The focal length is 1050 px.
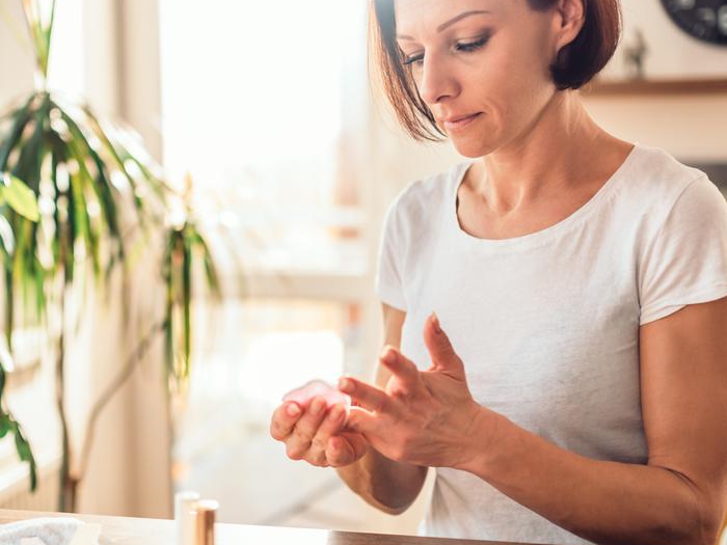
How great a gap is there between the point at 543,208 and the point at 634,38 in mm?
1749

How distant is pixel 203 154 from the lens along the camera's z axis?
10.4 ft

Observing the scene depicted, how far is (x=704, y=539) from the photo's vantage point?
44.7 inches

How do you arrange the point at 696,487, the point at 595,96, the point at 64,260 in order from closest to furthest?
the point at 696,487, the point at 64,260, the point at 595,96

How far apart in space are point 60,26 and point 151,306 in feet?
2.86

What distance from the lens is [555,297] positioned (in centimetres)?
128

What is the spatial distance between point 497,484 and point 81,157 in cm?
140

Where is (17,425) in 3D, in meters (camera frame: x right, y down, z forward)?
(-0.58, 0.26, 1.73)

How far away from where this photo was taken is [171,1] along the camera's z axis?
10.3 ft

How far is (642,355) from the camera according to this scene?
1209 millimetres

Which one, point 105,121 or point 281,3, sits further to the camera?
point 281,3

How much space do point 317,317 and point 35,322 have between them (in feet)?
3.05

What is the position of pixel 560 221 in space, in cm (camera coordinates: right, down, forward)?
(24, -6, 129)

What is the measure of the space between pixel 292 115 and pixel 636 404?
2051mm

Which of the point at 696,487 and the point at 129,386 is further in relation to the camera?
the point at 129,386

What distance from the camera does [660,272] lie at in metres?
1.17

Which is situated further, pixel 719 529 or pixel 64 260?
pixel 64 260

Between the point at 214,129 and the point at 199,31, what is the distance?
11.6 inches

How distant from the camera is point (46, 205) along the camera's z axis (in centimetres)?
228

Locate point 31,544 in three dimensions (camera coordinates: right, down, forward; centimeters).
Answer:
(-31, 25, 95)

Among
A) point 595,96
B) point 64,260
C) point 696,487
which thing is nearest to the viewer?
point 696,487

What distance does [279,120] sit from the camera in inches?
123

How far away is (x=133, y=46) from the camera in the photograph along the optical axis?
3122 mm
